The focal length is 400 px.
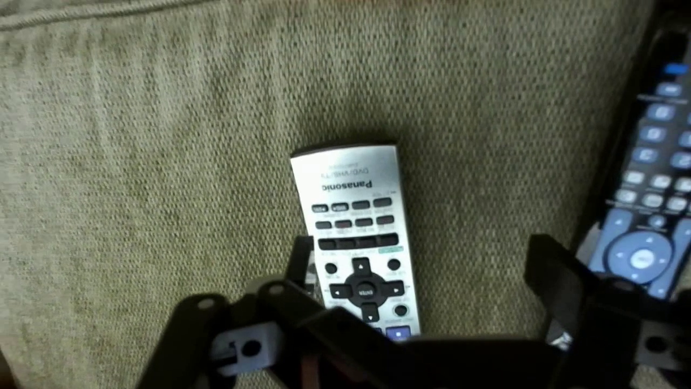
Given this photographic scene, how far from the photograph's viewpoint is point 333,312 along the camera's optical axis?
96 millimetres

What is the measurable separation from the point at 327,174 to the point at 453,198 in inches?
2.63

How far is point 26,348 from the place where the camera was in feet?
0.970

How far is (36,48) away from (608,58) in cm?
30.3

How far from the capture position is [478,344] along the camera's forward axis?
0.094m

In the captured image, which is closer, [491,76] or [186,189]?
[491,76]

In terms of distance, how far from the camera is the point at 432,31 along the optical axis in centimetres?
18.6

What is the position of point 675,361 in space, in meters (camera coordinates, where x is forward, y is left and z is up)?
(0.112, -0.093, -0.046)

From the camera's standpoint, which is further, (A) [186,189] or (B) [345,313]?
(A) [186,189]

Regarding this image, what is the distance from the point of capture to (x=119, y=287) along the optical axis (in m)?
0.257

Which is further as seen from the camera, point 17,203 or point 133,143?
point 17,203

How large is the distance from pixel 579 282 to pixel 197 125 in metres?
0.190

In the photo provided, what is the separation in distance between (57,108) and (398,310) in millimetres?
225

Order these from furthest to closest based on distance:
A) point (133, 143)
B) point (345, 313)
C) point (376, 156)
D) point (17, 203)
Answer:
point (17, 203), point (133, 143), point (376, 156), point (345, 313)

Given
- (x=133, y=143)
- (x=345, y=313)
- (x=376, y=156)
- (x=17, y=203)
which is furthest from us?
(x=17, y=203)

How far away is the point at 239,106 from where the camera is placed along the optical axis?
207mm

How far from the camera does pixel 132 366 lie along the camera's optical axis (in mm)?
277

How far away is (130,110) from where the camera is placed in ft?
0.720

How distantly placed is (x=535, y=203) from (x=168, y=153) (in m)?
0.200

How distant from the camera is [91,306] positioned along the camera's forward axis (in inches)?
10.50

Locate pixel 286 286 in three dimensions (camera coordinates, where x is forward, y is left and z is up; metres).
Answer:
(0.116, 0.018, -0.026)

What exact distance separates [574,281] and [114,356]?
11.51 inches

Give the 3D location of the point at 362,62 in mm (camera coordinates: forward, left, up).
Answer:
(192, -7, 65)
